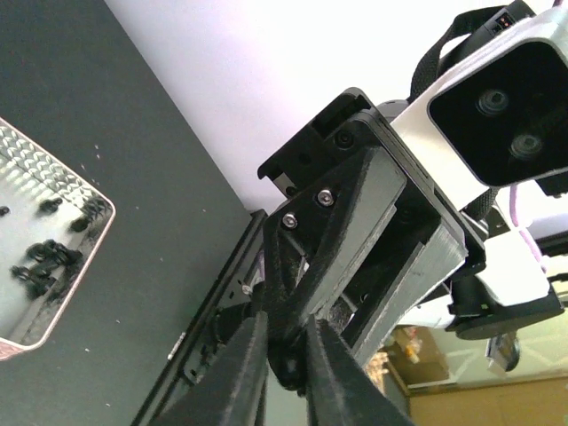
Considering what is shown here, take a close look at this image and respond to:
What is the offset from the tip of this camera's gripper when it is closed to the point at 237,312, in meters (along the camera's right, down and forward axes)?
(-0.069, 0.107, 0.404)

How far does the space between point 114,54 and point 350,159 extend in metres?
0.563

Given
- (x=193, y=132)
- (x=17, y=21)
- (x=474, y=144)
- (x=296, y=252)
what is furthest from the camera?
(x=193, y=132)

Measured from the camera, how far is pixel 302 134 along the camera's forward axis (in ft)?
0.502

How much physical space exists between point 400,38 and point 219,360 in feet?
2.014

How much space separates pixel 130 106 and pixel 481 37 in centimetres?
50.5

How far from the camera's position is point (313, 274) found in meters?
0.103

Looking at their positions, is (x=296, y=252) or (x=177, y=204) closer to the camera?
(x=296, y=252)

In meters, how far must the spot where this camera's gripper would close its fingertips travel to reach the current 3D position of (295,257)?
0.051

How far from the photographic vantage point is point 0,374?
0.970ft

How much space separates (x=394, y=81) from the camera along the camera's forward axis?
0.591 m

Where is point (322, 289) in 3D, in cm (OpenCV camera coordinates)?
(1.1, 2.1, 9.9)

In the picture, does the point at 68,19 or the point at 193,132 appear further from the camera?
the point at 193,132

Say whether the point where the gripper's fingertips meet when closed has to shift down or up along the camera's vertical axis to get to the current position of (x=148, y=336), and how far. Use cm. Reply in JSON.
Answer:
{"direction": "down", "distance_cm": 11.8}

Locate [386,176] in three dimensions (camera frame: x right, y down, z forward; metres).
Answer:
(0.036, -0.014, 0.125)

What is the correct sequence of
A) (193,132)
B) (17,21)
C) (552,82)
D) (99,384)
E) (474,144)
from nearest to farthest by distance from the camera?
(552,82) → (474,144) → (99,384) → (17,21) → (193,132)

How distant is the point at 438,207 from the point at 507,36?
6.2cm

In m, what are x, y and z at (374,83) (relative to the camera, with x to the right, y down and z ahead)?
(0.155, -0.228, 0.601)

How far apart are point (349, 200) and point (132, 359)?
388 millimetres

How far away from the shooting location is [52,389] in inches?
12.72

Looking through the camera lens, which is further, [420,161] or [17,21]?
[17,21]

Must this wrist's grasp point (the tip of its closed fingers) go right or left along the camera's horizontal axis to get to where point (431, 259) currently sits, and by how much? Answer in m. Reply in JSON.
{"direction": "right", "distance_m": 0.053}

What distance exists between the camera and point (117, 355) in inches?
15.27

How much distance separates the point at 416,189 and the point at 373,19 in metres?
0.525

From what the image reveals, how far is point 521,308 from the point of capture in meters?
0.385

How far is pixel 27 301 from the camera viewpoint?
0.328 meters

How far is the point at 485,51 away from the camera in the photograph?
4.48 inches
